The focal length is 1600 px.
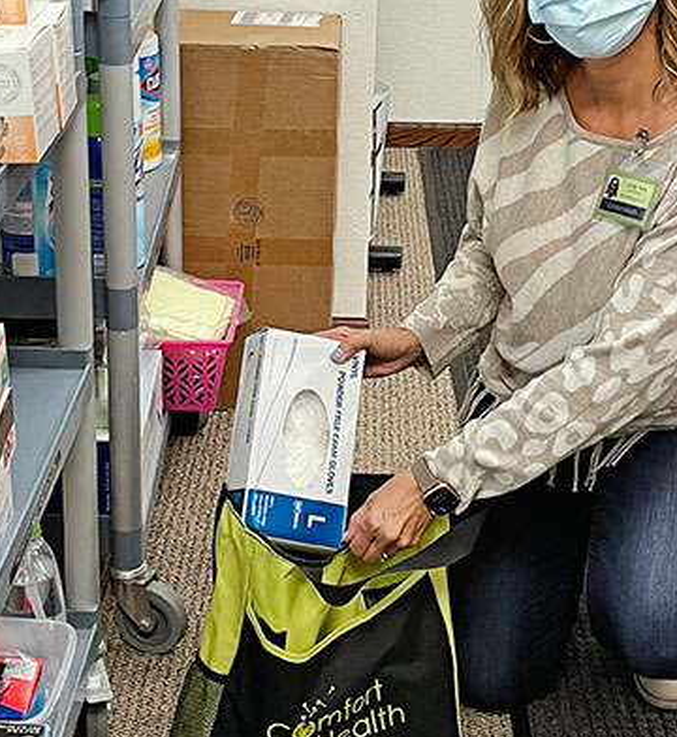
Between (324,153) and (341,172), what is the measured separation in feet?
0.79

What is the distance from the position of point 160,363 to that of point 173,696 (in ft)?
1.75

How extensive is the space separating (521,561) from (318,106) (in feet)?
3.04

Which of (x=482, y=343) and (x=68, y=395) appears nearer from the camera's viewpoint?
(x=68, y=395)

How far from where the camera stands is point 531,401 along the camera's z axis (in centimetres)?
173

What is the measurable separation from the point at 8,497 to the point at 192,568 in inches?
34.8

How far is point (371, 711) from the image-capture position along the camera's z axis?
5.78 feet

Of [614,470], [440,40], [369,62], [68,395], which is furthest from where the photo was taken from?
[440,40]

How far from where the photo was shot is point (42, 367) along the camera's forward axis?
5.44 feet

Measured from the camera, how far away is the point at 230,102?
8.36ft

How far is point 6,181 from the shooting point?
1275 mm

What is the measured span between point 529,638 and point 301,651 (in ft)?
1.11

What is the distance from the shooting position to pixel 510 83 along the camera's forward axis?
1.87 meters

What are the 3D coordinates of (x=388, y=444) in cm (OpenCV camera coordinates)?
(8, 12, 257)

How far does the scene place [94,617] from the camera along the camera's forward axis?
5.82 feet

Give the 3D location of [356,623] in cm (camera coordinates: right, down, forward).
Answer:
(2, 27, 173)

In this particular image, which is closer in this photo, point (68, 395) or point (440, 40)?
point (68, 395)

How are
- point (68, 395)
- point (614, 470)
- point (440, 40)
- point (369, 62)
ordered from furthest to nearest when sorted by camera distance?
point (440, 40)
point (369, 62)
point (614, 470)
point (68, 395)

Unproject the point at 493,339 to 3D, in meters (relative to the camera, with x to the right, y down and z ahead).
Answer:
(0.19, -0.04, 1.98)

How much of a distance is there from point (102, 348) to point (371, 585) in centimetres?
53

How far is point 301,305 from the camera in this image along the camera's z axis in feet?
8.91

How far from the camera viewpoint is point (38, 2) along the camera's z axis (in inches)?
54.9

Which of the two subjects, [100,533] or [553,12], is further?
[100,533]
